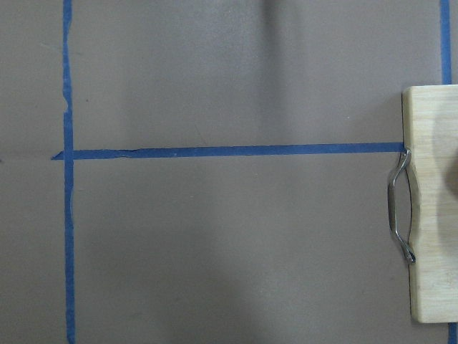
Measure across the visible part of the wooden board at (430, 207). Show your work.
Real size ≈ 23.7 cm
Edge pixels: (430, 86), (430, 322)
Apparent size = 322 − 86 = 236 px
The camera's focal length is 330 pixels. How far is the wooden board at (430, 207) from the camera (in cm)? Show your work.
Depth = focal length × real size / apparent size = 330 × 23.7 / 236 = 33.1 cm
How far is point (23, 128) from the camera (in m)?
0.354
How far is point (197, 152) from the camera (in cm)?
35.1
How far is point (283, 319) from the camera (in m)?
0.349
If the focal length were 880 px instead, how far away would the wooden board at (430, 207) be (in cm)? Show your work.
Depth = focal length × real size / apparent size = 880 × 23.7 / 236 = 88.4 cm
